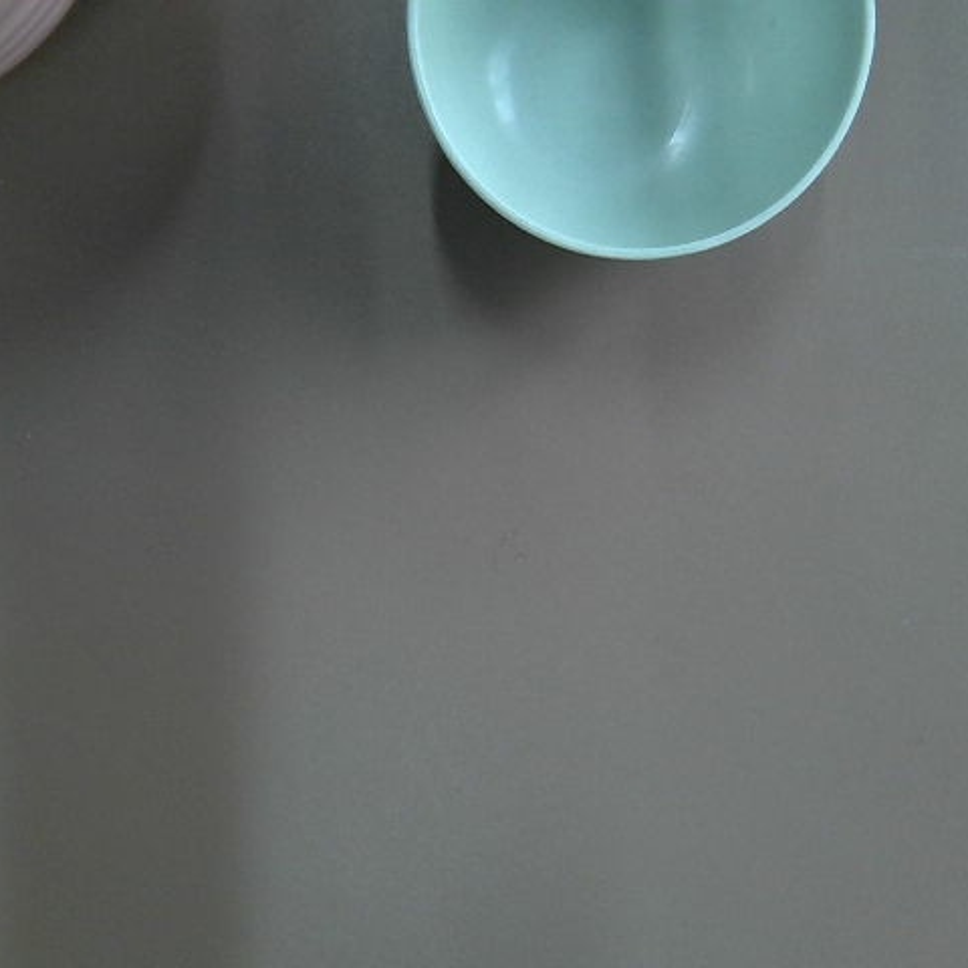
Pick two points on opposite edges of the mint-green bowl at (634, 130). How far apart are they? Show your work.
Real size ≈ 12.0 cm
Edges: (434, 129), (845, 129)
Apparent size = 845 - 434 = 411 px
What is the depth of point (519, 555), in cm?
33.9
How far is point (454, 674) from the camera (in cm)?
34.2
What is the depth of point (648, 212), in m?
0.309
